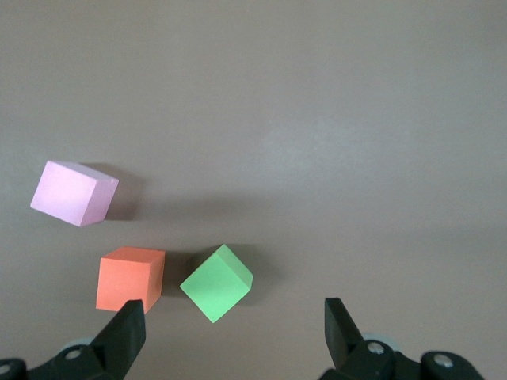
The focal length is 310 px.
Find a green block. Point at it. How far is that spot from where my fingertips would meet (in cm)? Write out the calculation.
Where the fingertips would meet: pixel (235, 302), depth ≈ 16.4 cm
Green block: pixel (220, 281), depth ≈ 35.6 cm
Ahead = object depth − fingertip depth = 35.6 − 16.4 = 19.2 cm
Right of the fingertips ≈ -2.9 cm
Down from the fingertips ≈ 4.5 cm
Total distance = √(ahead² + right² + down²) = √(19.2² + (-2.9)² + 4.5²) = 19.9 cm
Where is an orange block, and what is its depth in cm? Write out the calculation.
Location: (131, 272)
Opposite edges: (99, 276), (161, 282)
Size in the image = √((161 − 99)² + (282 − 276)²) = 62 px
Actual size ≈ 7.6 cm
Distance from the camera = focal length × actual size ÷ size in the image = 310 × 7.6 ÷ 62 = 38.0 cm
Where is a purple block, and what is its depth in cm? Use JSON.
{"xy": [74, 193], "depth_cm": 35.1}
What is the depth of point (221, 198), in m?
0.41
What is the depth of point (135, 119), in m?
0.41
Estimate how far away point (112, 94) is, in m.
0.41
